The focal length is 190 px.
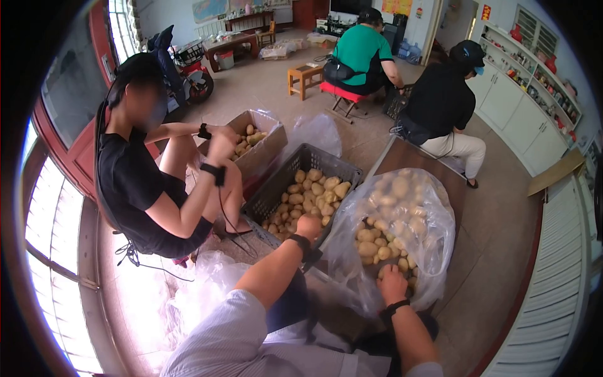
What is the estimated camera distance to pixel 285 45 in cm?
237.4

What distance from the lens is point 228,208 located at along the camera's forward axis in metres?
0.71

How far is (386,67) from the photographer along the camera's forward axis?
109.5cm

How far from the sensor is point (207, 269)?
0.72m

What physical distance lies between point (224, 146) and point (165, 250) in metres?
0.48

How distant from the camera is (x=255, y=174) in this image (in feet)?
3.05

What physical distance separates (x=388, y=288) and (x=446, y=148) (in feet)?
3.24

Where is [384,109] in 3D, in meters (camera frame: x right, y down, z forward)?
(0.669, -0.859, 1.653)

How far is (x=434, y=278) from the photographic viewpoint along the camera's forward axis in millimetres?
562

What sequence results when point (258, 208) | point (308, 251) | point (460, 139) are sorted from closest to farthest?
point (308, 251)
point (258, 208)
point (460, 139)

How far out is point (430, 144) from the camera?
1.03 metres

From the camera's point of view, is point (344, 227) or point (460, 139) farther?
point (460, 139)

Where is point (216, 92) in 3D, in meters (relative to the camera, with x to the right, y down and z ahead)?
(-1.296, -1.372, 2.002)

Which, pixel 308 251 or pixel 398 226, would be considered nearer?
pixel 308 251

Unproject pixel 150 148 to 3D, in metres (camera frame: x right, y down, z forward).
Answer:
(-1.257, -0.378, 1.033)

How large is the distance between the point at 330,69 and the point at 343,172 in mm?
829

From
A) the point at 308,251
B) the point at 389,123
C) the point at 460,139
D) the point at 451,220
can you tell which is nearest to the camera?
the point at 308,251

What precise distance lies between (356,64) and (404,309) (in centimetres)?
141.8

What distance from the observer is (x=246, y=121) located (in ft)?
3.42

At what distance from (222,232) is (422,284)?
0.99m

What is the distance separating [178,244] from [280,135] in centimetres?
69.8

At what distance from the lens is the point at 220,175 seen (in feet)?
1.80
